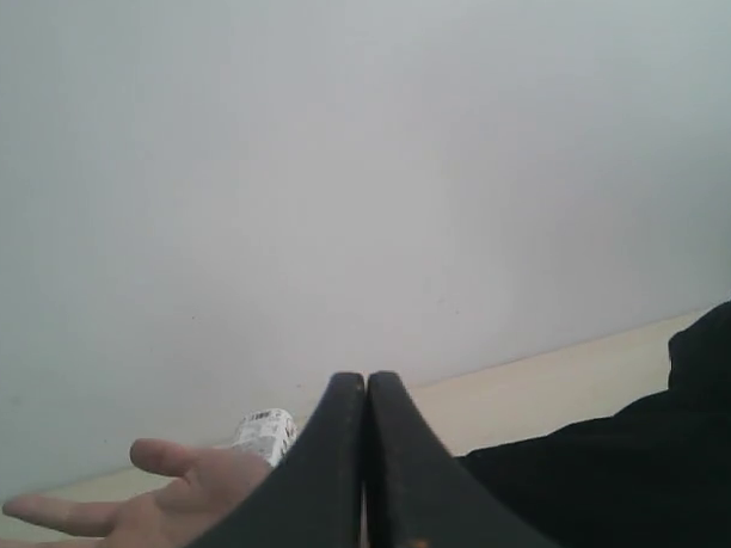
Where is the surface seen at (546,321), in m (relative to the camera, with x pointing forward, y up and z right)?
(0.708, -0.057, 0.216)

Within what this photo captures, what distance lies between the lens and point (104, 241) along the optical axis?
661mm

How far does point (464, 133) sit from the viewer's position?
2.108ft

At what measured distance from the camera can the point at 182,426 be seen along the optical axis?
72.8cm

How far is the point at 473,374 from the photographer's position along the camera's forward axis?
27.90 inches

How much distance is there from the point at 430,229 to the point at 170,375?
1.161 ft

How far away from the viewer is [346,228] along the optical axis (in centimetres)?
66.7

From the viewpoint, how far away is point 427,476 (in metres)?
0.08

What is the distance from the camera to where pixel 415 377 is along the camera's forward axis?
2.367ft

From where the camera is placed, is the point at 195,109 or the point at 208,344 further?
the point at 208,344

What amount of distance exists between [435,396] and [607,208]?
0.954 ft

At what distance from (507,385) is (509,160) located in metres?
0.25

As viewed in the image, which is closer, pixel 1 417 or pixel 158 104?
pixel 158 104

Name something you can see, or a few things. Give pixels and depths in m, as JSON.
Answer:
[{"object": "white-labelled bottle", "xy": [266, 436], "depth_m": 0.567}]

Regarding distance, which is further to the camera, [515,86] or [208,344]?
[208,344]

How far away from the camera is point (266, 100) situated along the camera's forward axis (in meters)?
0.63

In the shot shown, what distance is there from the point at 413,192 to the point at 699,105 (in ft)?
1.06

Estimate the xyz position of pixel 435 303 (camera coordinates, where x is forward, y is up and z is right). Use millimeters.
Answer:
(697, -35, 82)
